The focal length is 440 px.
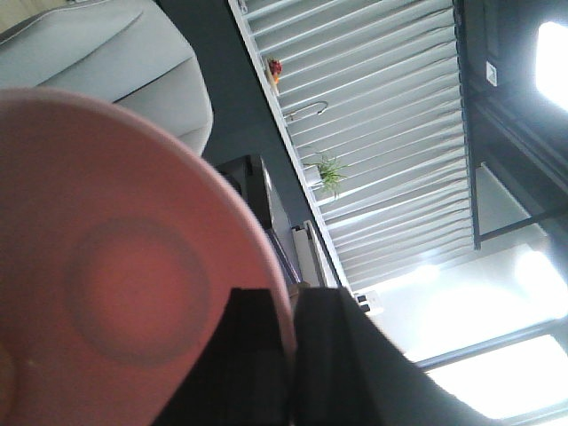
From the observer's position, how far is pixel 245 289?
0.108 metres

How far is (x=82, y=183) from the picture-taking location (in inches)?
5.63

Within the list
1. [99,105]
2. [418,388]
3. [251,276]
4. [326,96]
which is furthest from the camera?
[326,96]

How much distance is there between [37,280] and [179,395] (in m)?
0.109

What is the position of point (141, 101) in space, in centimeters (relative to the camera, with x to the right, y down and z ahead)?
(-32.3, -23.4, 101.5)

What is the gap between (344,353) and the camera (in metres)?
0.086

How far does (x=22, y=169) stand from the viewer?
13.8 centimetres

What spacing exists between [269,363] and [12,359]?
4.76 inches

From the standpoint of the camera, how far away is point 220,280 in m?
0.148

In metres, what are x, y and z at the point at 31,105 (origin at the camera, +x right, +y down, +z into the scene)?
(-0.067, -0.026, 0.119)

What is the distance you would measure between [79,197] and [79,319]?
0.048 metres

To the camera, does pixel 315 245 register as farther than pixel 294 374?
Yes

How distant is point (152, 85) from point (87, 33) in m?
0.184

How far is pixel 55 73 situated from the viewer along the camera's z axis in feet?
2.920

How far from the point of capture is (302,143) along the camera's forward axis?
3820 millimetres

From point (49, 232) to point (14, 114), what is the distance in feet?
0.157

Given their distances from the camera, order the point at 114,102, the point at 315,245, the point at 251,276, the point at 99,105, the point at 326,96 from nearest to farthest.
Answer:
the point at 99,105 → the point at 251,276 → the point at 114,102 → the point at 315,245 → the point at 326,96

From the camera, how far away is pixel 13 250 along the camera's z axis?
0.501ft

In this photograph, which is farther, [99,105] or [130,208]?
[130,208]

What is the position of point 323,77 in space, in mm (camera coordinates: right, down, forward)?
(347, -1031, 3608)

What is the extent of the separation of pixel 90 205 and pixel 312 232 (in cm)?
227.8

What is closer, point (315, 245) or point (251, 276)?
point (251, 276)

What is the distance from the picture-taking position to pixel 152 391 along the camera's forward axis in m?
0.156
